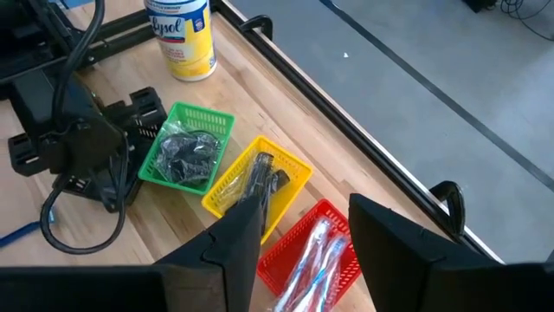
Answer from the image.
The point at (345, 103) is at a depth of 1.678 m.
The distance separating the point at (509, 19) and the point at (345, 103) is roughly 1.762 m.
The distance of the point at (132, 185) from the point at (336, 12) is about 2.075 m.
Depth-wise, of the point at (97, 160) and the point at (132, 185), the nearer is the point at (97, 160).
The point at (365, 191) appears at a camera distance of 0.516 m.
The photo places the point at (509, 19) at a depth of 2.257 m.
